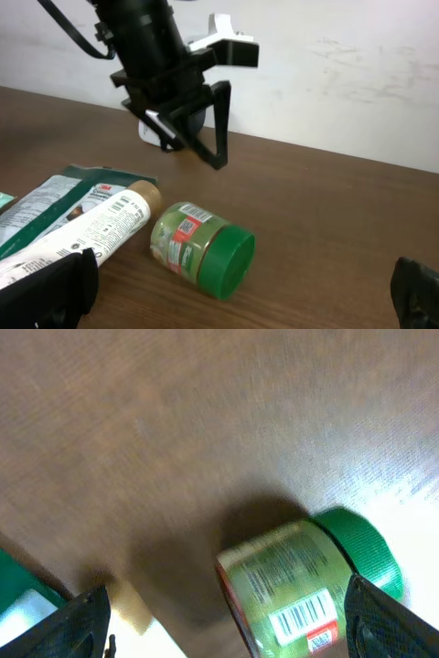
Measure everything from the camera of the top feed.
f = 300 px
### Judging by the image, how wide do you think the jar @ [193, 246] is?
approximately 6.3 cm

### How long does the jar @ [193, 246] measure from end to end?
approximately 9.8 cm

